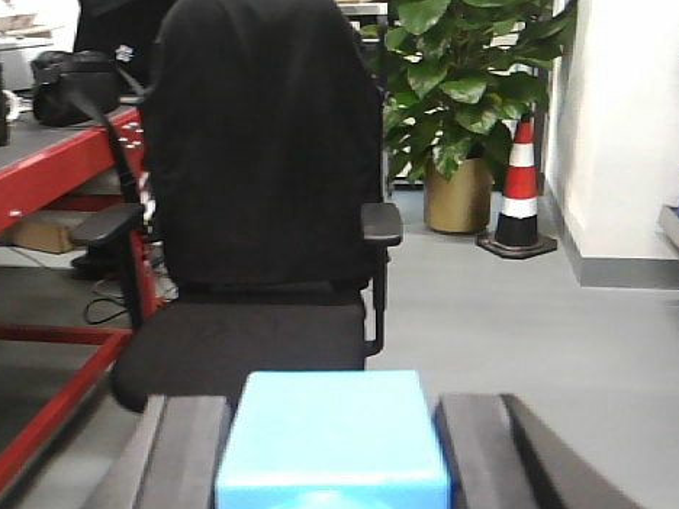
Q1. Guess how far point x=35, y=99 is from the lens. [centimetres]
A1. 172.1 centimetres

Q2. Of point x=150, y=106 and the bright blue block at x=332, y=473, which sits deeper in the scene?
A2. point x=150, y=106

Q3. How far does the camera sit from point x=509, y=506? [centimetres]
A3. 8.6 centimetres

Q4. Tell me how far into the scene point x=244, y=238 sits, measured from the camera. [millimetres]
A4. 1628 millimetres

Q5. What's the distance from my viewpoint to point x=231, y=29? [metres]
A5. 1.554 metres

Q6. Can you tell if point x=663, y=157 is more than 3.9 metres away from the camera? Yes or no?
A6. no

